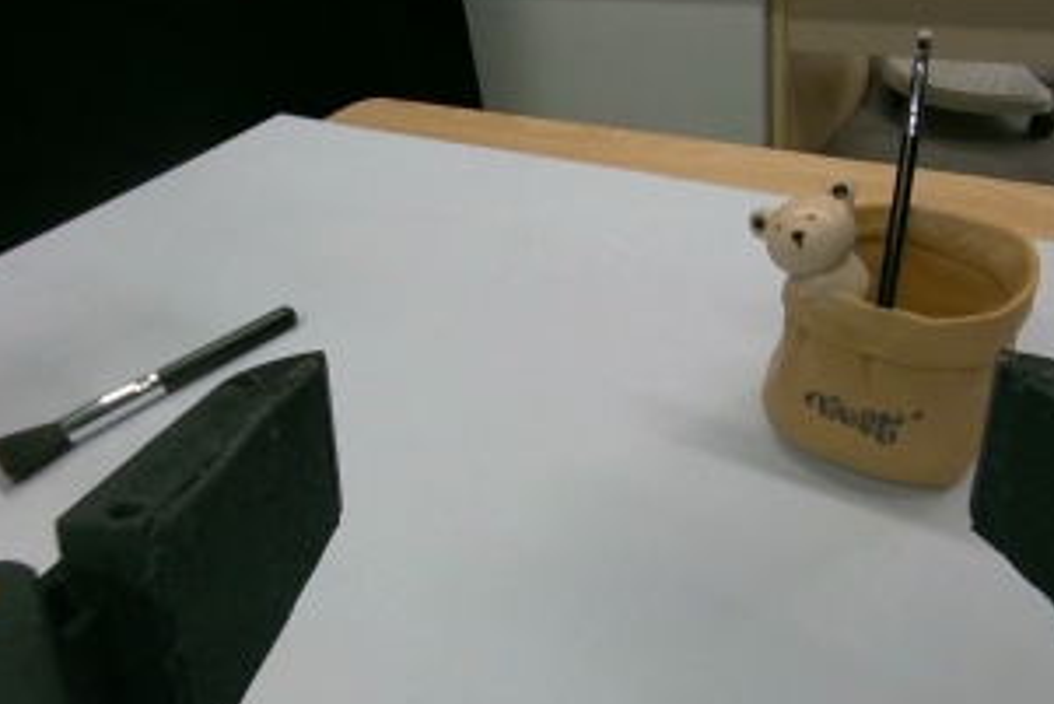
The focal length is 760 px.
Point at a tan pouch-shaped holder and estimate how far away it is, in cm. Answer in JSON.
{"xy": [880, 373], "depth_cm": 24.0}
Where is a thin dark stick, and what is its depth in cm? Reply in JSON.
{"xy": [912, 148], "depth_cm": 26.7}
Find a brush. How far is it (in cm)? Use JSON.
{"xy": [22, 453], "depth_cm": 33.9}
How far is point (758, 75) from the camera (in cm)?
150.8
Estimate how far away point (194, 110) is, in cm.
120.7
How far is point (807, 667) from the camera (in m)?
0.22
